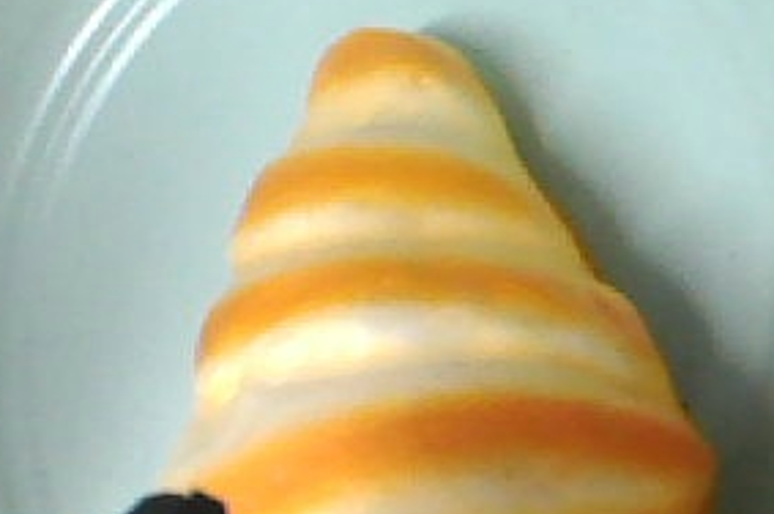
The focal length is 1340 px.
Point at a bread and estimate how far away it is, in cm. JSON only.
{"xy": [458, 463], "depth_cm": 15.3}
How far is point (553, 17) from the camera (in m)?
0.231
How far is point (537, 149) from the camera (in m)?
0.228
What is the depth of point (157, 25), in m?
0.269
